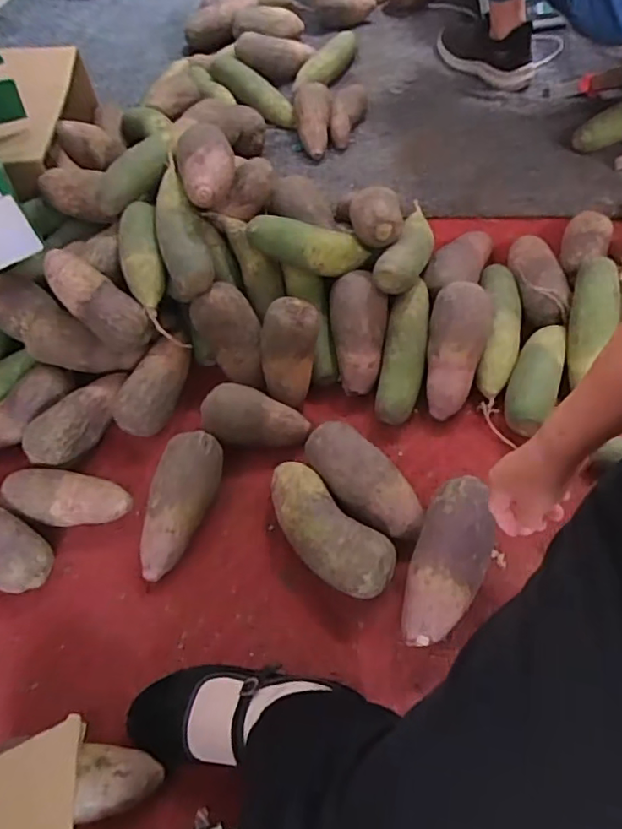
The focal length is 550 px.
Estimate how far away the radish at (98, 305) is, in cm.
71.8
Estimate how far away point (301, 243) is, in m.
0.716
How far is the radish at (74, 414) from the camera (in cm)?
72.6
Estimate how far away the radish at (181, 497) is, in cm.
65.8
